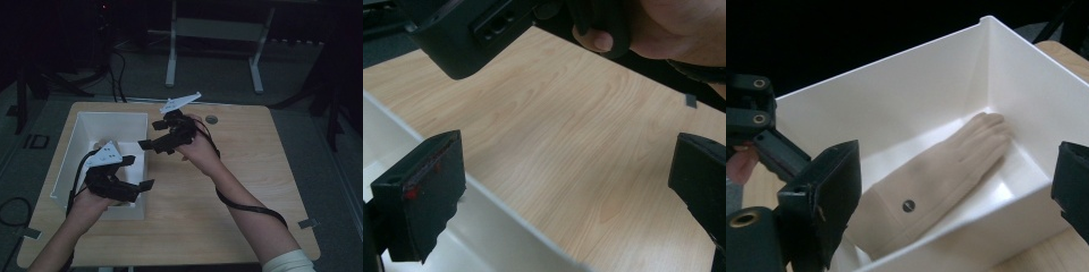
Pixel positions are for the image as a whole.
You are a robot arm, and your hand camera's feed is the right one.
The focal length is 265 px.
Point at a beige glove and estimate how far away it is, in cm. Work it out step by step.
Pixel: (941, 174)
Edge pixels: (851, 242), (1010, 134)
Apparent size = √((1010 - 851)² + (242 - 134)²) = 192 px
True size ≈ 23.4 cm
Depth = focal length · true size / apparent size = 265 · 23.4 / 192 = 32.3 cm
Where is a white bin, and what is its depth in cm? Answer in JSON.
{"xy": [1061, 103], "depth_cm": 25.0}
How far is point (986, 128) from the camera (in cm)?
34.7
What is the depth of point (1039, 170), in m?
0.33
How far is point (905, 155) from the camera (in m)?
0.38
